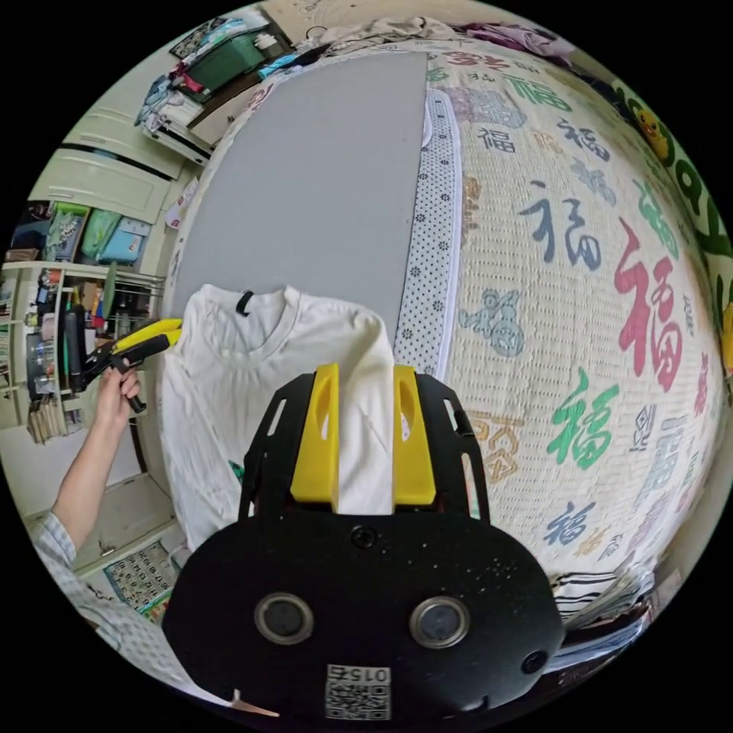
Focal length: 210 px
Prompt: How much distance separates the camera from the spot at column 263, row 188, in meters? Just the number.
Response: 0.239

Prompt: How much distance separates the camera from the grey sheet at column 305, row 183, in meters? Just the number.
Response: 0.219

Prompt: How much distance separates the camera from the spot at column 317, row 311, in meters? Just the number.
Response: 0.214

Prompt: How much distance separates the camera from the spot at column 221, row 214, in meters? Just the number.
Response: 0.267

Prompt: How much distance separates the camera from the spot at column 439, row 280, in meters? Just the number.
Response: 0.193

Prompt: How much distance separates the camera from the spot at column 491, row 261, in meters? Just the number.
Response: 0.181

